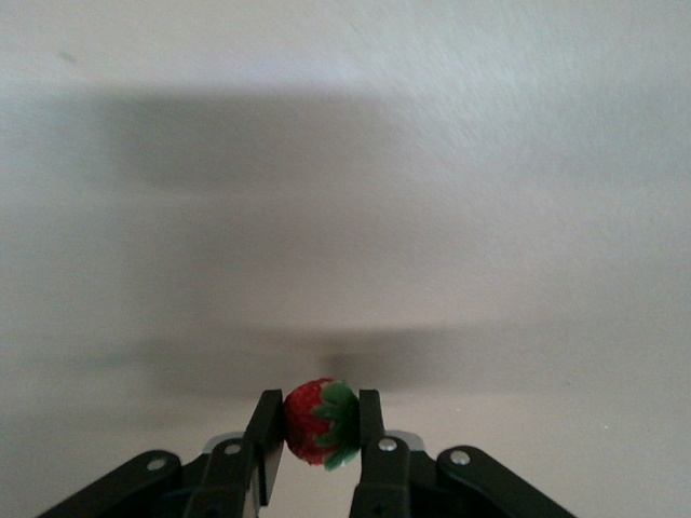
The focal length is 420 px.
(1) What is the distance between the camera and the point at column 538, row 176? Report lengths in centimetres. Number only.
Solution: 15.4
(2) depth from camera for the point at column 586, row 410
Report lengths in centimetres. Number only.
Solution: 19.1
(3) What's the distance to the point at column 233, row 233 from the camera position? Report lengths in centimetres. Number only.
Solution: 15.9
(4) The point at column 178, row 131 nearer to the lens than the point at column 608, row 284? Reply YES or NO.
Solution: YES
